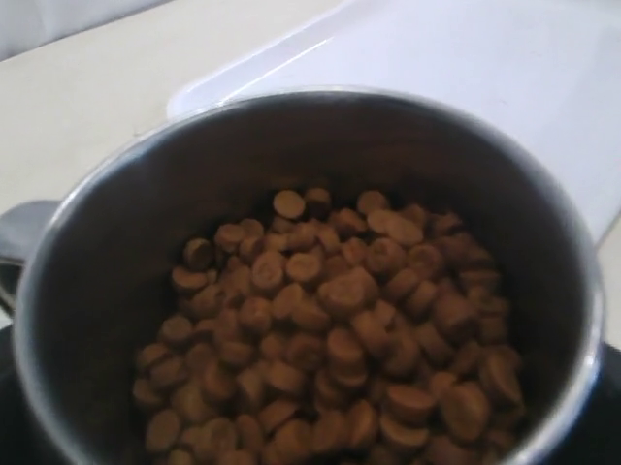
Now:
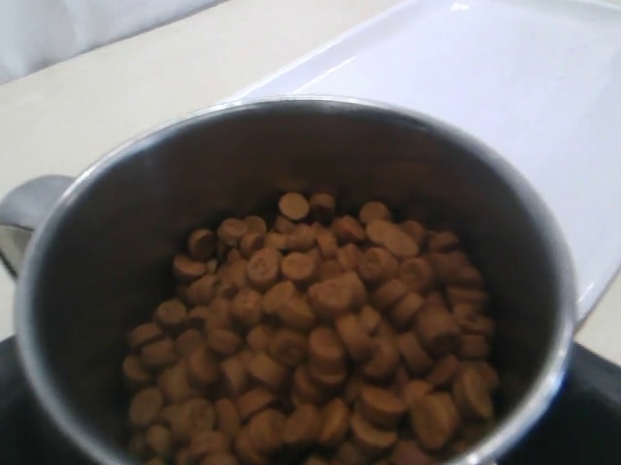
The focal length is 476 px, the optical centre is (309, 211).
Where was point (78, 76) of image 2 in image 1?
[44, 66]
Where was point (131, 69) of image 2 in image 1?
[100, 58]
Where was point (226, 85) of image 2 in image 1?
[199, 72]
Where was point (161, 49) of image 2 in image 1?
[132, 39]
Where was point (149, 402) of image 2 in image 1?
moved
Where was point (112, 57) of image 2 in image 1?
[80, 47]
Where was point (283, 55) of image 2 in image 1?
[259, 42]
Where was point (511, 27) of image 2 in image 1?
out of view
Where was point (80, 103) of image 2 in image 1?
[45, 93]
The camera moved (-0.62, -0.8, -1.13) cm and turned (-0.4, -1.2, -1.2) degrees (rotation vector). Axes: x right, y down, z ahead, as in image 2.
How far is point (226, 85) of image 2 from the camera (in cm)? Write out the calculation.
Same point in image 1: (199, 72)
Lens distortion: small
Corrected for the turn = (199, 72) rotated by (0.4, 1.2, 1.2) degrees = (212, 67)
Parallax in y = 67 - 85 = -18 px
Pixels from centre = 67 - 211 = -144 px
Depth = (focal length × move down - pixels from centre × move ahead) / parallax = (476 × (-0.8) - (-144) × (-1.13)) / (-18) = (-380.8 - 162.72) / (-18) = -543.52 / (-18) = 30.2 cm
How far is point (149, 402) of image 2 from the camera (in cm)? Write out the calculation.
Same point in image 1: it moved, so can't triangulate
Depth ≈ 8.8 cm
